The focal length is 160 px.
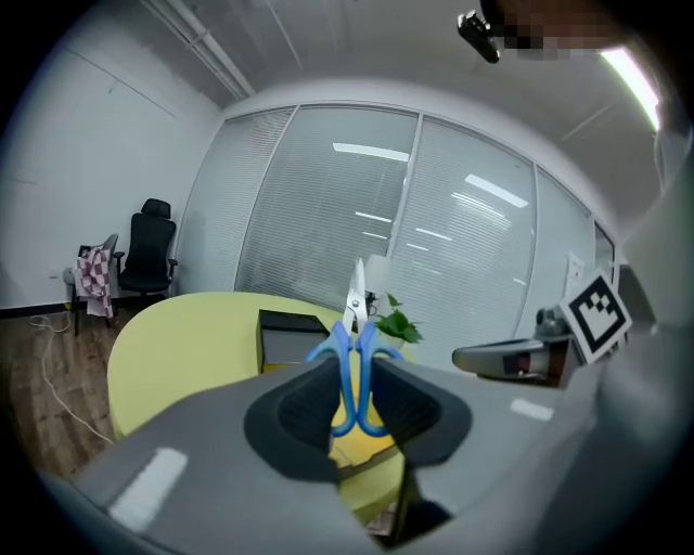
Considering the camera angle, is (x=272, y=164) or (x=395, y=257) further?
(x=272, y=164)

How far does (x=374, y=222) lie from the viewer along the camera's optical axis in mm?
1003

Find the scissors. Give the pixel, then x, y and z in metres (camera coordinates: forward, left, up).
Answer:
(355, 359), at (0.502, -0.019, -0.270)

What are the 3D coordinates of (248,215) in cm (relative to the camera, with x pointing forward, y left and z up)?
(112.4, 78.9, 48.6)

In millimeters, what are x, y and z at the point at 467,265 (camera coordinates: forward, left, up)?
(918, -761, 76)

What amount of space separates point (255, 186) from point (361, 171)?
2.787 ft

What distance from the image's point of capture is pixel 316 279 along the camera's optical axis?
1.064 m

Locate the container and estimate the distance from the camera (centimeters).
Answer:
[291,335], 41.4 centimeters

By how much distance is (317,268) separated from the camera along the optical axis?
3.482 ft

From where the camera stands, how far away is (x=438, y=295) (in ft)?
3.114

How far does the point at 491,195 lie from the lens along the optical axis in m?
0.872

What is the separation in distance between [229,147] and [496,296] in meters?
2.648

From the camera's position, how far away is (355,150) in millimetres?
1008

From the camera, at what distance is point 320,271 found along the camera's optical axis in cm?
105.8

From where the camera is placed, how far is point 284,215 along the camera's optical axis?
109.0 centimetres

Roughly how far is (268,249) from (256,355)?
913 mm

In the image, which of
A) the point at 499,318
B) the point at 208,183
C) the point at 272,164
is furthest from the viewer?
the point at 208,183

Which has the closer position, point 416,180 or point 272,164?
point 416,180

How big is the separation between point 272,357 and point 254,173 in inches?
57.48
